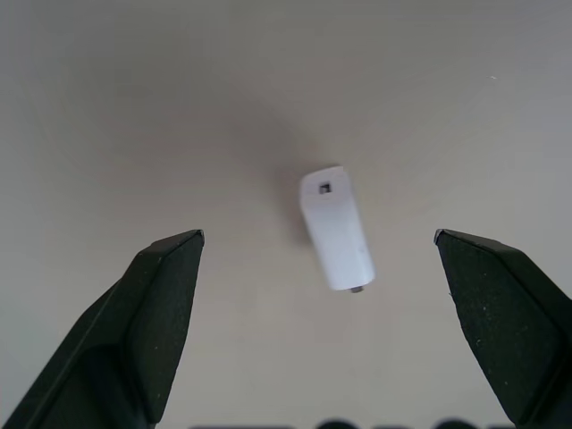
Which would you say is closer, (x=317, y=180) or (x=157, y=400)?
(x=157, y=400)

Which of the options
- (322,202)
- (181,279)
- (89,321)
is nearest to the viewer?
(89,321)

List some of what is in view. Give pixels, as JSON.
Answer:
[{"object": "white charger", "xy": [335, 229]}]

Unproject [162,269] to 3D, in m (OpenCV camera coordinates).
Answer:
(-0.025, 0.011, 0.072)

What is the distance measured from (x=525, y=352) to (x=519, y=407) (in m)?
0.012

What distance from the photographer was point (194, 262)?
0.097m

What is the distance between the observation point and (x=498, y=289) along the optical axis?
74 millimetres

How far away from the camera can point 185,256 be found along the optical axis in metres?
0.088

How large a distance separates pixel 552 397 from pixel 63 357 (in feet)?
0.279

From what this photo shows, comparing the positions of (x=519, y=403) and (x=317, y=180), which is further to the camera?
(x=317, y=180)

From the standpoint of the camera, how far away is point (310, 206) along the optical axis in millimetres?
142

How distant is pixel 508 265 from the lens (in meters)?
0.072

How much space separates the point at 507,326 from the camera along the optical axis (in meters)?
0.072

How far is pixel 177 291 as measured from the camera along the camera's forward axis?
0.081 metres

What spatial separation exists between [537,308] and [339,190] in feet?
0.284

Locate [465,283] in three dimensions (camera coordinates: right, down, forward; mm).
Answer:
(45, 17, 89)

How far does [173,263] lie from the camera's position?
7.9 centimetres
